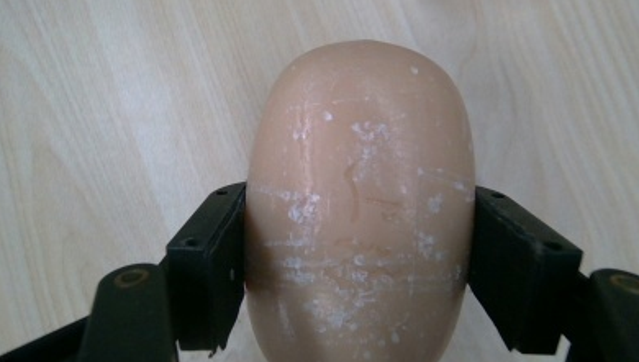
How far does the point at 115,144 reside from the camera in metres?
0.143

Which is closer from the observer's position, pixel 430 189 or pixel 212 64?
pixel 430 189

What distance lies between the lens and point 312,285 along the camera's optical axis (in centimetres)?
7.3

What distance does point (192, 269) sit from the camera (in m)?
0.065

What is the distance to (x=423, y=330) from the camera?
75 millimetres

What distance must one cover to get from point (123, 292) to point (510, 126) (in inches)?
5.86

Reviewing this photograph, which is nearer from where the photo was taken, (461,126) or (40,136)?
(461,126)

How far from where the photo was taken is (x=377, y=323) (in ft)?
0.236

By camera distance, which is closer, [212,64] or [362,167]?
[362,167]

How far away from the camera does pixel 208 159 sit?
0.474ft

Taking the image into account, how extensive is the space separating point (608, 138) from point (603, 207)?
0.029 metres

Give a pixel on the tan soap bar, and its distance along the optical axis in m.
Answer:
(359, 213), 0.071 m

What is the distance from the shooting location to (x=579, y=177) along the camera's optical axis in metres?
0.147

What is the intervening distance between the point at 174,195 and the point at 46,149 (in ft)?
0.181

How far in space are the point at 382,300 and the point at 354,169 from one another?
0.089 feet

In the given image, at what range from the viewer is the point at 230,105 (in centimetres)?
14.6

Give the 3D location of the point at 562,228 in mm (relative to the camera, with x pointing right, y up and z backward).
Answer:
(100, -20, -146)

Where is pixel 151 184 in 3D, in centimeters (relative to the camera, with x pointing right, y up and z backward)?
(-6.8, -0.1, -14.3)
